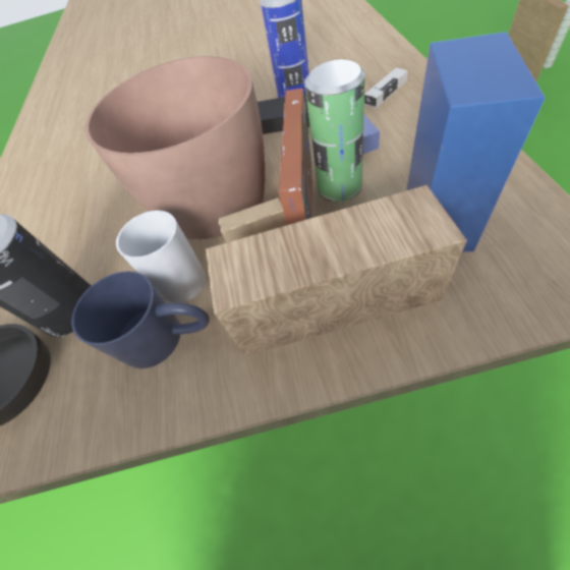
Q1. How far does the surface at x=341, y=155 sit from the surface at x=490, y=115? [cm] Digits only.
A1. 14.6

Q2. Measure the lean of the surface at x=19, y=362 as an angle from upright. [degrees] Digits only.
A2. 90

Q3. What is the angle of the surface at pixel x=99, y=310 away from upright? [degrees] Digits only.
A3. 3

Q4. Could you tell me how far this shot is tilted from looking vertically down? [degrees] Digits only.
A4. 34

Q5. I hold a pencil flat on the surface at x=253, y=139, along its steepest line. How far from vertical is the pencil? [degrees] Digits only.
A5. 4

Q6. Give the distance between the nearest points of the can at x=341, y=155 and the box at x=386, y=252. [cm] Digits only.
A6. 8.8

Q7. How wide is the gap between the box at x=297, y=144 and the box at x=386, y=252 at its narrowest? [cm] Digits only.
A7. 2.2

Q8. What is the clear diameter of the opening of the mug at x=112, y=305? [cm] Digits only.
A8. 6.9

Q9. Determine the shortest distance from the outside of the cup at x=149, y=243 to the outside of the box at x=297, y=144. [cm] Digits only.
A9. 9.7

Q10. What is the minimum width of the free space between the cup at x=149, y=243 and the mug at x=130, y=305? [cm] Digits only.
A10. 0.4

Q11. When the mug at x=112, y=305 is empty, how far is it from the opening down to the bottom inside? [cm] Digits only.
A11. 6.1

